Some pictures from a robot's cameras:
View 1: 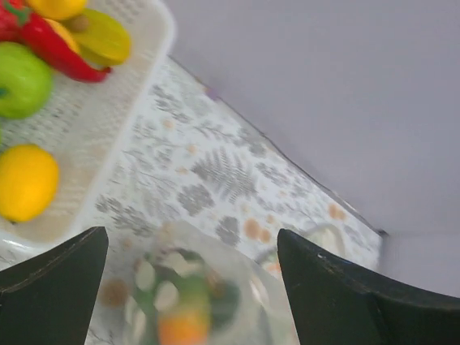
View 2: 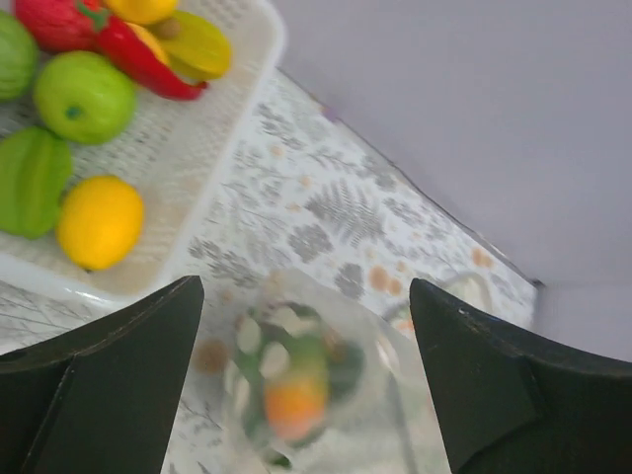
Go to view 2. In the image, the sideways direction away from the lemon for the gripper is right.
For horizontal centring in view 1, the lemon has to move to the right.
